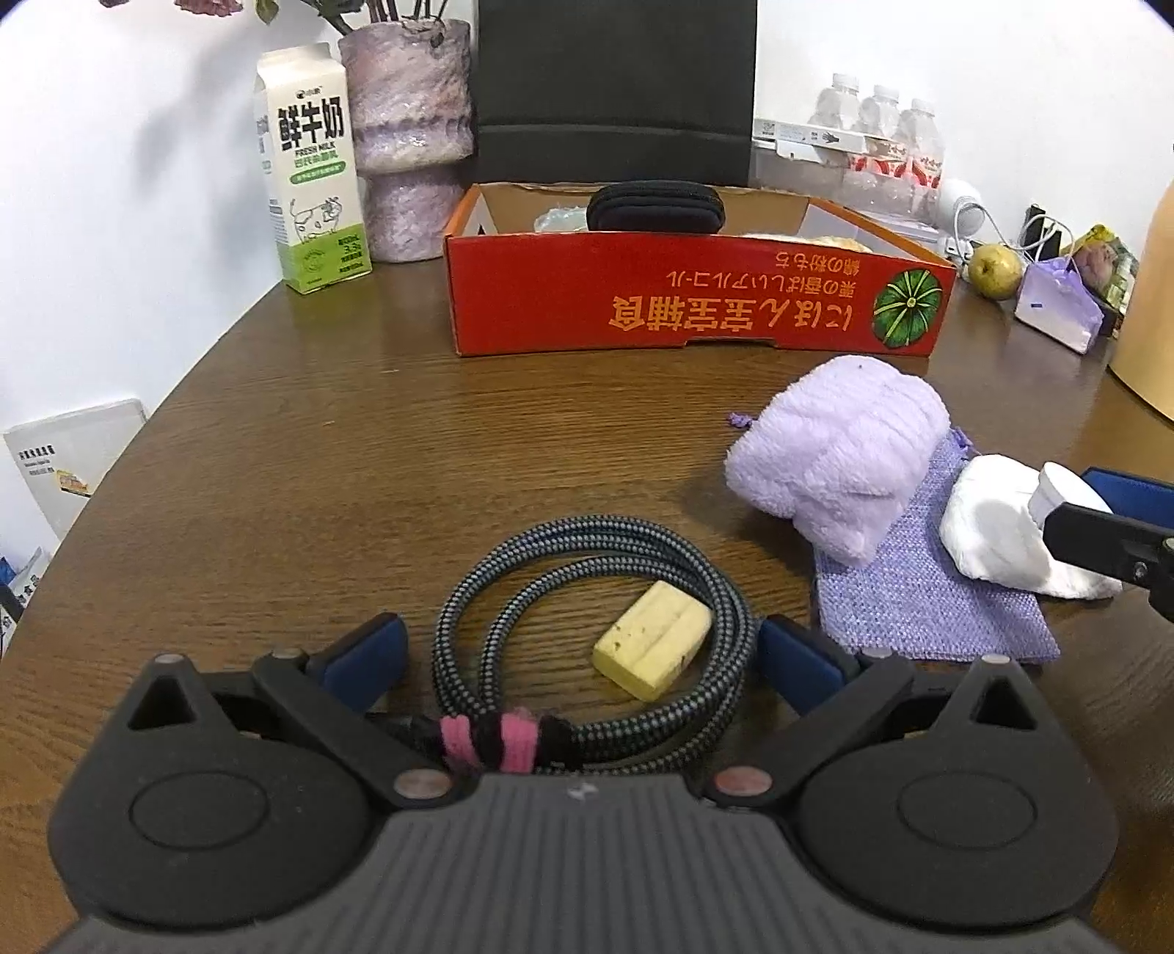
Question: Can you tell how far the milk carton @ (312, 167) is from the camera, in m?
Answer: Approximately 0.361m

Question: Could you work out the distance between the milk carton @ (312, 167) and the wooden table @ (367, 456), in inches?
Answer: Approximately 12.4in

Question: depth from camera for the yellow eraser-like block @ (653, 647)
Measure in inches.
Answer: Approximately 5.6in

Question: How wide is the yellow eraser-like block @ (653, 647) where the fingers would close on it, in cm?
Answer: Approximately 2.3cm

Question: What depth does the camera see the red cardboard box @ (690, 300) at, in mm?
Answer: Approximately 290mm

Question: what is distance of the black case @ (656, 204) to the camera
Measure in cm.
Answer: Approximately 25.0cm

